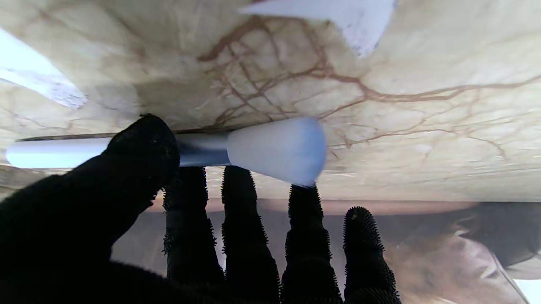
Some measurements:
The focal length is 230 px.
Along the viewing direction, how far away is the brush seen at (276, 149)? [meters] Round it. Just the number.
0.09
How far is the spot at pixel (125, 135) from where the picture was taken? [meters] Round it. Just the number.
0.07
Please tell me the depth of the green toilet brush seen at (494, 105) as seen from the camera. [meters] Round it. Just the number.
Not in frame.
For this image, determine the depth of the spot at pixel (459, 58). [meters] Round it. Just the number.
0.05
